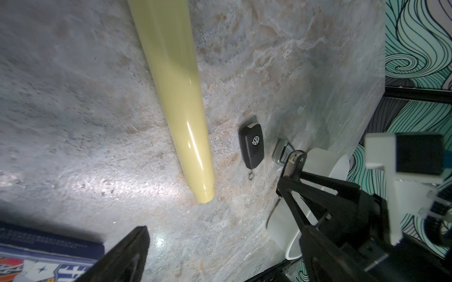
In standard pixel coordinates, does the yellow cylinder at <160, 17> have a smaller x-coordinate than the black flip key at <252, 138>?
yes
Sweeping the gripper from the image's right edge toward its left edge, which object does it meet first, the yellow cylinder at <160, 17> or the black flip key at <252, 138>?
the black flip key
